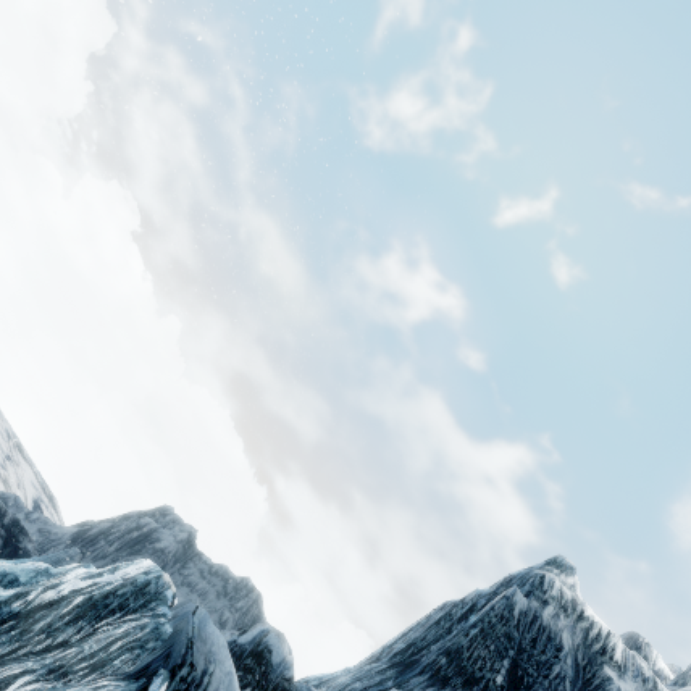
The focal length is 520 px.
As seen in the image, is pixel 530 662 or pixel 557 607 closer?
pixel 530 662

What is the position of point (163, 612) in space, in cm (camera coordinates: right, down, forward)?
(-188, 269, 579)

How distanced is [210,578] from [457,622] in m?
22.4

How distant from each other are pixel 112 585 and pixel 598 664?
21487 millimetres

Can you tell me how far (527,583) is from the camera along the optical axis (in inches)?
905

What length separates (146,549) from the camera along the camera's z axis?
36816mm

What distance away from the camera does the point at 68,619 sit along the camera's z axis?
17.8 feet

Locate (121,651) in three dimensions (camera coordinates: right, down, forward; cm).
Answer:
(-203, 271, 513)

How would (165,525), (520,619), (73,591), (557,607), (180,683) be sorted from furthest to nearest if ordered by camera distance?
1. (165,525)
2. (557,607)
3. (520,619)
4. (73,591)
5. (180,683)

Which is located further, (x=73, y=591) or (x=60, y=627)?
(x=73, y=591)

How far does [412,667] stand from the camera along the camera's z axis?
2006 cm

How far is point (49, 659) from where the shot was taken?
16.5ft

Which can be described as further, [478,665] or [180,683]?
[478,665]

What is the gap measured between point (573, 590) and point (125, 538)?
27974 mm

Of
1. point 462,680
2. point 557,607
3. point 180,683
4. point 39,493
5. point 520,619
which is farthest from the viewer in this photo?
point 39,493

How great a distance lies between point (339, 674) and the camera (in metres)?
21.6

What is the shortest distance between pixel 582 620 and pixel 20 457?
201ft

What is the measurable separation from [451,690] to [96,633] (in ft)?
54.4

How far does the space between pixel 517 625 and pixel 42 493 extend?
205ft

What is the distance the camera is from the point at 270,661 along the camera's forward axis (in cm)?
1590

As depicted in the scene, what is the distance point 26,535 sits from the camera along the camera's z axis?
2815cm

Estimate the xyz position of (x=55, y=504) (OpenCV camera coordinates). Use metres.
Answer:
(-37.37, 19.66, 70.26)

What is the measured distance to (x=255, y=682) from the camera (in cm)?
1537
